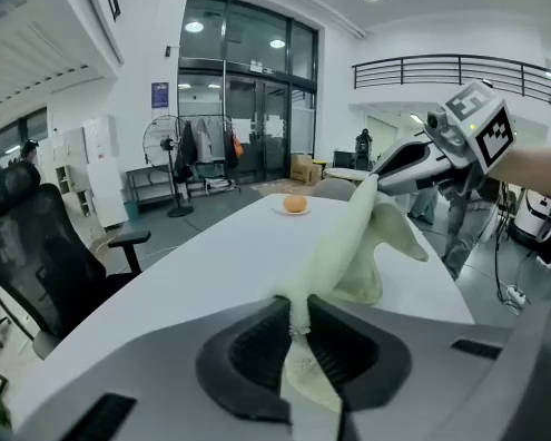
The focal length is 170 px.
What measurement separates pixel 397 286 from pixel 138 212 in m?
3.342

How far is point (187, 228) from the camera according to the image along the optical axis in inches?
80.84

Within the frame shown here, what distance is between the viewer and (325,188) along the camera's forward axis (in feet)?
2.978

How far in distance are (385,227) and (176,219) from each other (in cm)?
261.9

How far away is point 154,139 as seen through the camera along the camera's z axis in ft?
7.503

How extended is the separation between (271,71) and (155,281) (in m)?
4.426

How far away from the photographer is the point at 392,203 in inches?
6.69

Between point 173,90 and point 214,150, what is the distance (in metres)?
1.361

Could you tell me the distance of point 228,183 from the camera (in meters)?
3.372

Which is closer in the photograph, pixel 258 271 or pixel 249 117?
pixel 258 271

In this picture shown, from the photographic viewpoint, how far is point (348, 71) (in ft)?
11.970

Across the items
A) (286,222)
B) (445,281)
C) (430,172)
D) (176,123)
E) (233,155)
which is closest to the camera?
(430,172)

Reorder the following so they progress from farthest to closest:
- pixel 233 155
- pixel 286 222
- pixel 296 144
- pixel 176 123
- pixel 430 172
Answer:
1. pixel 296 144
2. pixel 233 155
3. pixel 176 123
4. pixel 286 222
5. pixel 430 172

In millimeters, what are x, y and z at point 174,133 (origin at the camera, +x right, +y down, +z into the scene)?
(-1719, -1434, 2427)

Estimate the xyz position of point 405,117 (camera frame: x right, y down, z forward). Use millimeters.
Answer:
(4304, -3495, 4096)

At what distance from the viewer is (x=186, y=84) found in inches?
95.58

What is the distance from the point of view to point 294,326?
96 millimetres

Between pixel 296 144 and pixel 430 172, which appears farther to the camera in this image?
pixel 296 144

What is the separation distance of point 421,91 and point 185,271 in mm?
5236

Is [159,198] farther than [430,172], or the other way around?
[159,198]

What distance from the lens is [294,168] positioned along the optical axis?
410.2cm

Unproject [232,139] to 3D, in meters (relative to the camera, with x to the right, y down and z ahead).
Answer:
(-0.864, -1.556, 3.047)

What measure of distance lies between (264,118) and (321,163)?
176.4 centimetres
